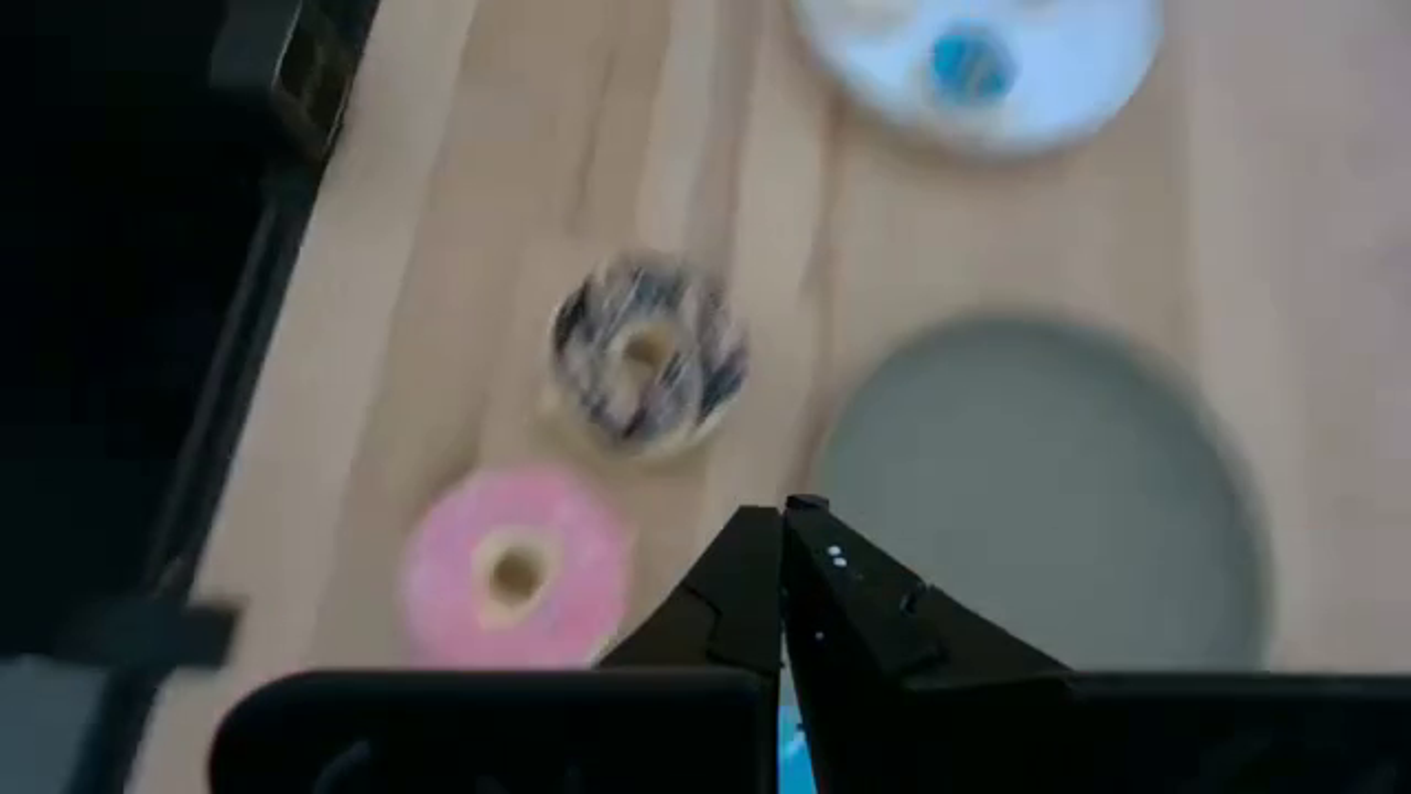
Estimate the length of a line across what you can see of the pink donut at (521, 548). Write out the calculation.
Physical size ≈ 7.6 cm
Edge pixels: (406, 567), (627, 567)
Apparent size = 627 - 406 = 221 px
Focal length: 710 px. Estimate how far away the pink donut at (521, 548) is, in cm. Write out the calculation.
Distance = focal length × physical size / apparent size = 710 × 7.6 / 221 = 24.4 cm
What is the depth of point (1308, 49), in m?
0.405
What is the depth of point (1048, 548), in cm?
30.1
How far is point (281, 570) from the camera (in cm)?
26.6
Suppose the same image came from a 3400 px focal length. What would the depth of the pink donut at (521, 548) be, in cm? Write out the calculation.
Distance = focal length × physical size / apparent size = 3400 × 7.6 / 221 = 116.9 cm
